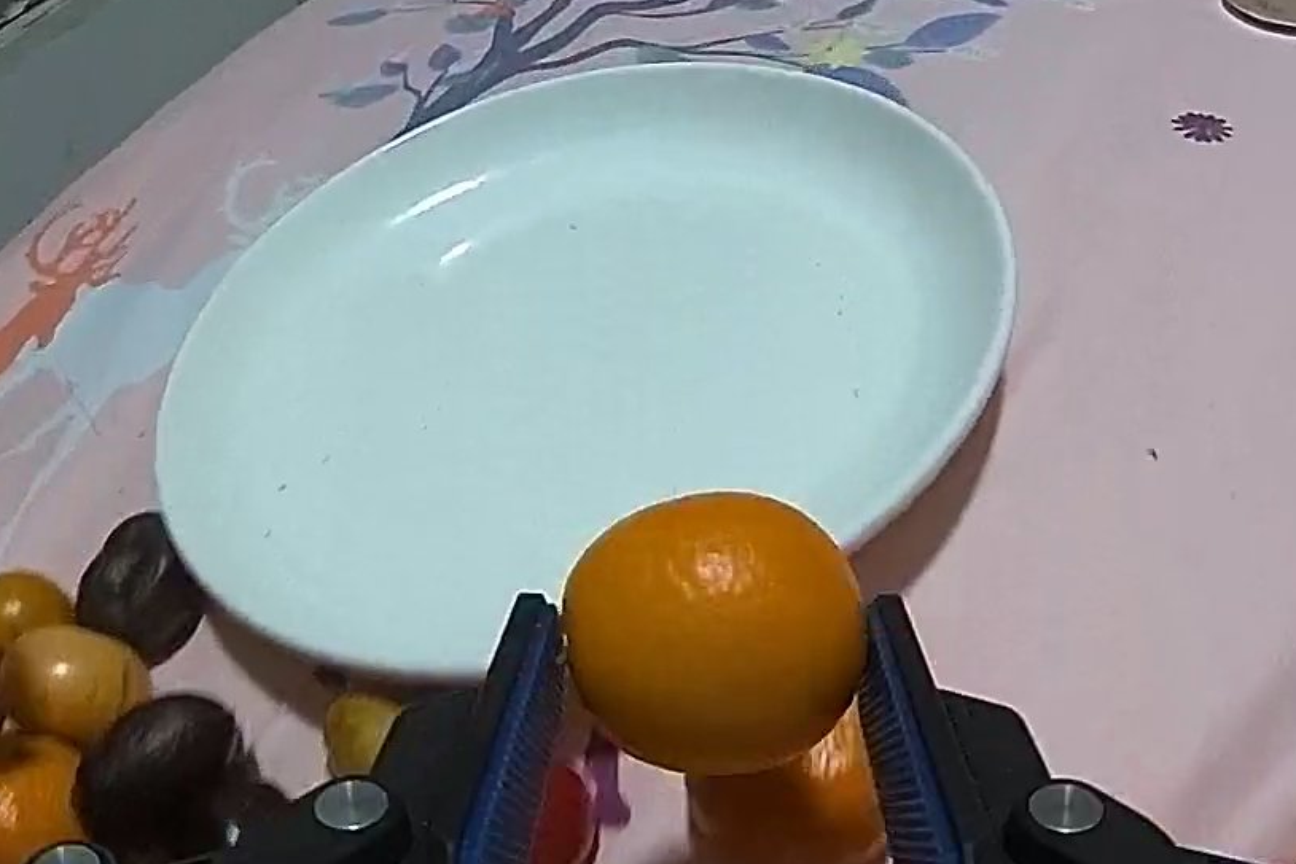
- depth relative to the camera, the orange at (x=710, y=614) vs the small red tomato at (x=569, y=831): farther or closer?
- closer
- Does the orange at (x=710, y=614) come in wider than 1.6 cm?
- yep
- To bring the orange at (x=710, y=614) over to the small red tomato at (x=569, y=831), does the robot need to move it down or up in the image?
- down
